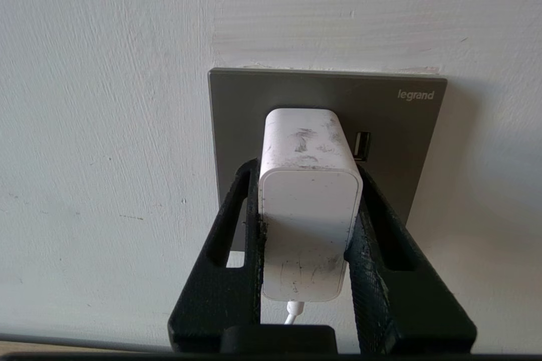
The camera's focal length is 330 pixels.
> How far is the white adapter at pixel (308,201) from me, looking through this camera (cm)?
It's roughly 9.6 centimetres from the lens.
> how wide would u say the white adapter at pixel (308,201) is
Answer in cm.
Maybe 2.9 centimetres.
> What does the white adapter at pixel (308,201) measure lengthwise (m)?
Around 0.072 metres long.
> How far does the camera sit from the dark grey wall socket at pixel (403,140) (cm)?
It's roughly 13.4 centimetres from the lens.
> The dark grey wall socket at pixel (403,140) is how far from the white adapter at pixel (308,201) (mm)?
My estimate is 62 millimetres.
